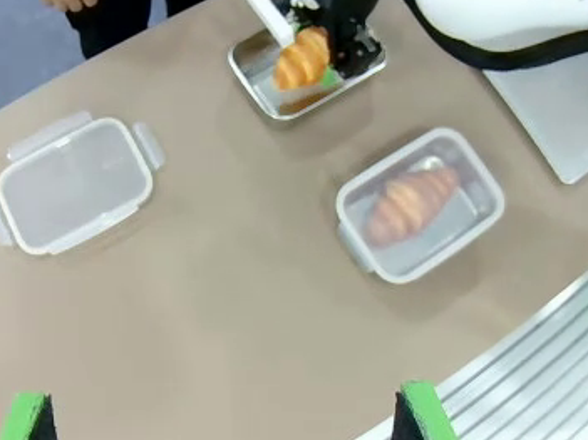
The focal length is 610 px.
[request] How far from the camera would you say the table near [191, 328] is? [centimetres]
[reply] Around 69.5 centimetres
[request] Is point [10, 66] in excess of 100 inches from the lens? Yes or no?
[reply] No
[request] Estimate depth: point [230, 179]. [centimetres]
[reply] Around 74.9 centimetres
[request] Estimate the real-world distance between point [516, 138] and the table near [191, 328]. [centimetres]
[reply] Around 50.6 centimetres
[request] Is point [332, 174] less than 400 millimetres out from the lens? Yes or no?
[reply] No
